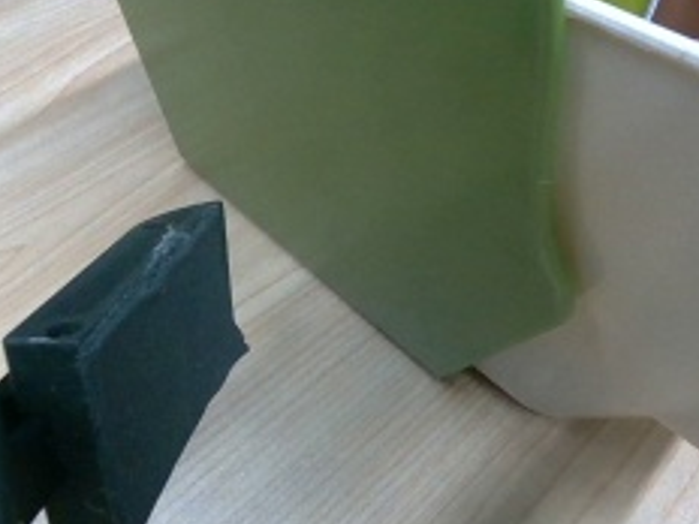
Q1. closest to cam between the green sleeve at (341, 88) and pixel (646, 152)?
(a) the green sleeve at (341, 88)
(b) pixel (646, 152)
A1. (b)

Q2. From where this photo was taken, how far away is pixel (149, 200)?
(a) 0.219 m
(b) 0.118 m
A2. (a)

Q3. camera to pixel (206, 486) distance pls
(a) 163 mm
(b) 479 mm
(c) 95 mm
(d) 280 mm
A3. (a)

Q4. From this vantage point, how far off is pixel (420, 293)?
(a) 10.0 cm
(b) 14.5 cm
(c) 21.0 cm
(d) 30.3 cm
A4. (b)

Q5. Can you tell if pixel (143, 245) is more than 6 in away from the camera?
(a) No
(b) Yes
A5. (a)

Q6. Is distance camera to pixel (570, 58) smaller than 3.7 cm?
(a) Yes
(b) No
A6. (b)

